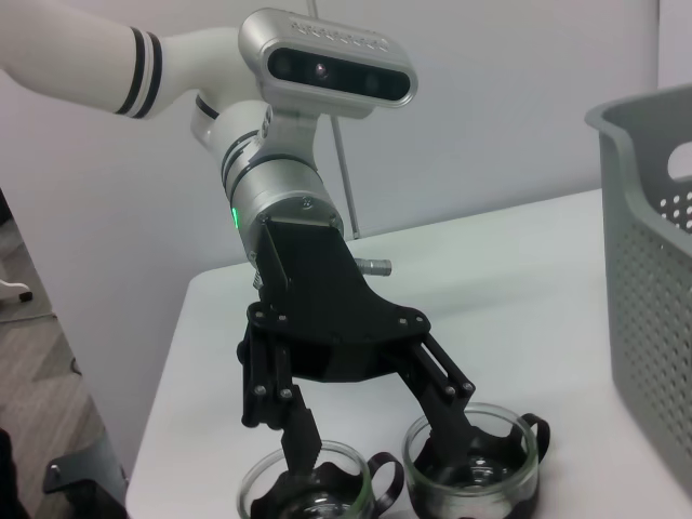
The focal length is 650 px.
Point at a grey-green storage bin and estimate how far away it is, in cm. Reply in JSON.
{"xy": [647, 205], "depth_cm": 34.1}
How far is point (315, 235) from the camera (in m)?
0.36
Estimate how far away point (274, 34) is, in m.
0.33
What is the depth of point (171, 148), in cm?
75.8
